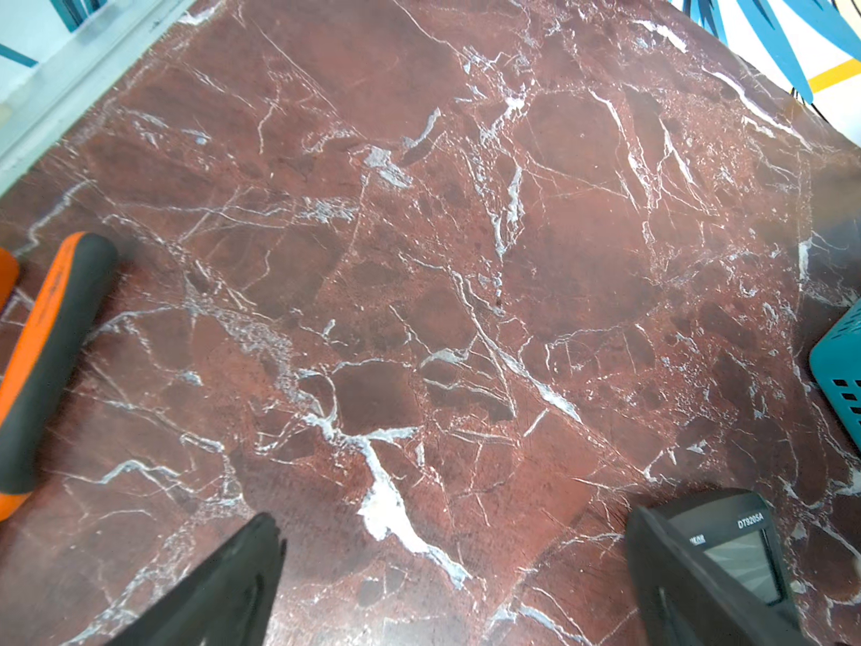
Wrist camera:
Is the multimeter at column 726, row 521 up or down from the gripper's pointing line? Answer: down
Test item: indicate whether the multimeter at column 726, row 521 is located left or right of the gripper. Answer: right
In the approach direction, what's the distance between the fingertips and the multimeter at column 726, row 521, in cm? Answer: 7 cm
